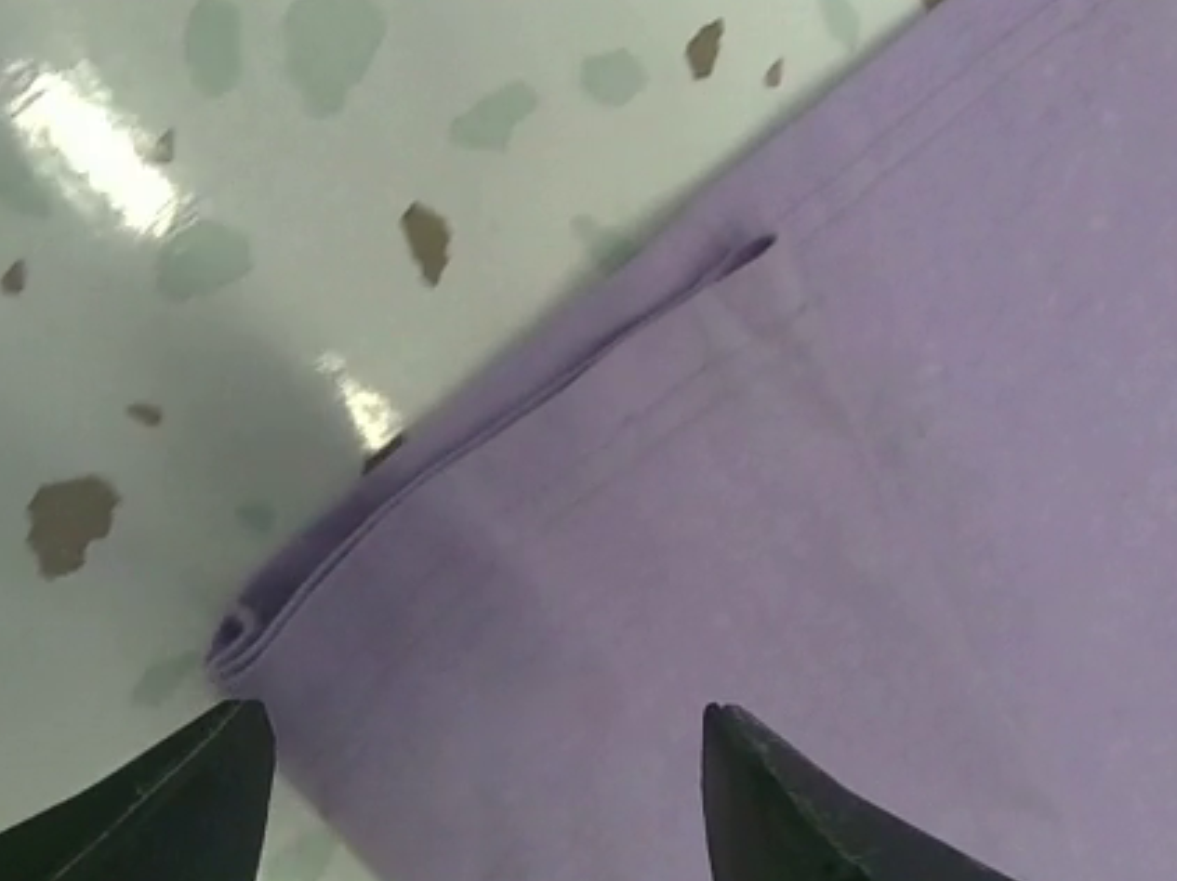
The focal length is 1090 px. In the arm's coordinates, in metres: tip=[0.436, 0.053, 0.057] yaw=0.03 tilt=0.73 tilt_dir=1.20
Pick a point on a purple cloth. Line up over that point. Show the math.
Purple cloth: pixel (1011, 480)
Going straight down, the gripper lands at: (407, 641)
Gap right in the image ~ 0.130 m
Gap up in the image ~ 0.025 m
Image right, in the arm's axes = (cos(yaw), sin(yaw)) = (cos(0.03), sin(0.03)) = (1.000, 0.030)
Image up, in the arm's axes = (-sin(yaw), cos(yaw)) = (-0.030, 1.000)
Move = gap right * image right + gap up * image up = 0.130 * (1.000, 0.030) + 0.025 * (-0.030, 1.000) = (0.129, 0.029) m
Target = tip + move = (0.436, 0.053) + (0.129, 0.029) = (0.565, 0.082) m
Length of the move = sqrt(0.129**2 + 0.029**2) = 0.132 m
Lined up already (within 0.02 m)? 0.132 >= 0.02, so no
